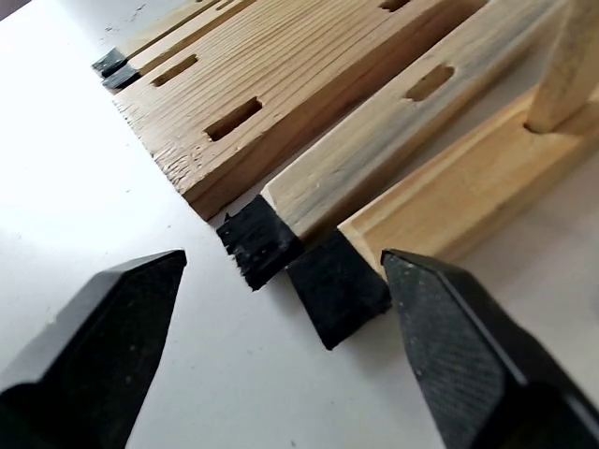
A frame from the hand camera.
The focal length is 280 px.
Between the black caps seen at column 323, row 282 and the surface at column 223, row 225, what's the distance? Reply in plain English.
A straight line from the black caps seen at column 323, row 282 to the surface at column 223, row 225 would be 5.5 centimeters long.
How far from the camera would you say the black caps seen at column 323, row 282 is? Reply in plain English.
The black caps seen at column 323, row 282 sits 11.2 centimeters from the camera.
Estimate depth: the surface at column 284, row 343. Reply in plain English.
Relative to the camera, the surface at column 284, row 343 sits at a depth of 11.7 centimeters.
Could you tell me how far apart the surface at column 460, row 297 and the surface at column 494, row 139 really are? Reply in plain English.
The real-world distance between the surface at column 460, row 297 and the surface at column 494, row 139 is approximately 9.2 centimeters.
Tell me which of the surface at column 494, row 139 and the surface at column 460, row 297 sits nearer to the lens. Reply in plain English.
Between the surface at column 460, row 297 and the surface at column 494, row 139, the nearer to the camera turns out to be the surface at column 460, row 297.
Give me the direct distance from the surface at column 145, row 360 to the surface at column 591, row 291. Reply in plain English.
A straight line from the surface at column 145, row 360 to the surface at column 591, row 291 would be 14.7 centimeters long.
I'd like the distance from the camera to the surface at column 591, row 291. Reply in plain English.
The distance between the lens and the surface at column 591, row 291 is 10.0 centimeters.
